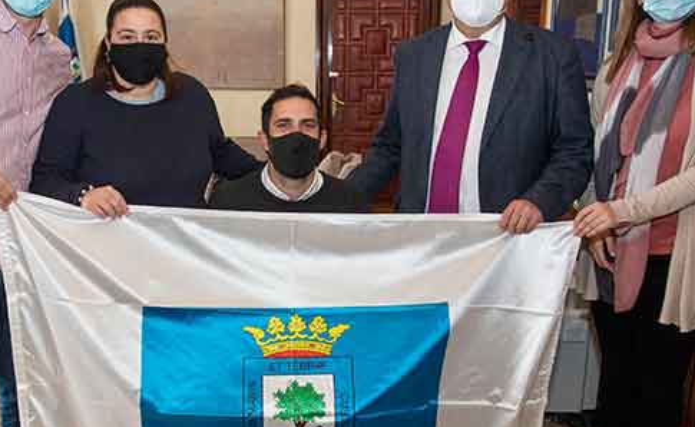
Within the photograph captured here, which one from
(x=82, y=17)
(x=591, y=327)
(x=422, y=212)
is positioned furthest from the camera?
(x=82, y=17)

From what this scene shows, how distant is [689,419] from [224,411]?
134 cm

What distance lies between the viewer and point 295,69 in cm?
623

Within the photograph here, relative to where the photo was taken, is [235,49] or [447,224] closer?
[447,224]

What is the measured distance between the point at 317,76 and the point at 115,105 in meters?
4.75

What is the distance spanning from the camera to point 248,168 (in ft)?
6.23

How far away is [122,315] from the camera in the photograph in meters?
1.49

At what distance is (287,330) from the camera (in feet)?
4.88

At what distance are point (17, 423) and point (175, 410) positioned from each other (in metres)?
0.62

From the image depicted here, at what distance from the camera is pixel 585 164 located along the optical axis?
1.73 m

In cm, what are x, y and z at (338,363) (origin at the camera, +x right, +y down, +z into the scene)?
(-2, 33, 150)

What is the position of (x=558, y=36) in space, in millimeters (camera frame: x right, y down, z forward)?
(510, -430, 1750)

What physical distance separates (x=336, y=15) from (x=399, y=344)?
503 centimetres

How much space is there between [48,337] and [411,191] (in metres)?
0.98

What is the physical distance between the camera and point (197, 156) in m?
1.69

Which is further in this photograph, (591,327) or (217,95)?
(217,95)

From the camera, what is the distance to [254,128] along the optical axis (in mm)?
6230

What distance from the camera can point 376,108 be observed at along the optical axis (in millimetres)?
6303

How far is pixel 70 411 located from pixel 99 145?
626mm

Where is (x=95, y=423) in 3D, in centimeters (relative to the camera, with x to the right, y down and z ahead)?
(-58, 48, 152)

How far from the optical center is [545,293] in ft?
5.18

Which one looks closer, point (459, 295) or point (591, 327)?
point (459, 295)

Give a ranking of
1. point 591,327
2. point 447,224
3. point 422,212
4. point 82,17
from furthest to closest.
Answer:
point 82,17 > point 591,327 > point 422,212 > point 447,224
